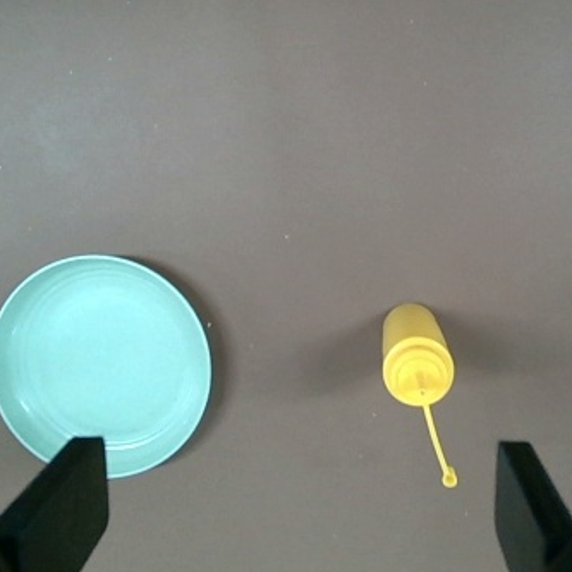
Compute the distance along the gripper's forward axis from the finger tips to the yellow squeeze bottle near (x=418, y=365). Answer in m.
Looks like 0.265 metres.
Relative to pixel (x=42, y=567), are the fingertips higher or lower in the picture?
In the picture, the fingertips appear higher than pixel (x=42, y=567).
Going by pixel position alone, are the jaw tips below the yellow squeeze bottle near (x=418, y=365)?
Yes.
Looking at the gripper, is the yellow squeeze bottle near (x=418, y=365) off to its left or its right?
I'm going with right.
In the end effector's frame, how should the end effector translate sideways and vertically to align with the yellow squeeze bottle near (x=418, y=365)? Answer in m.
Move 0.057 metres to the right and 0.070 metres down.
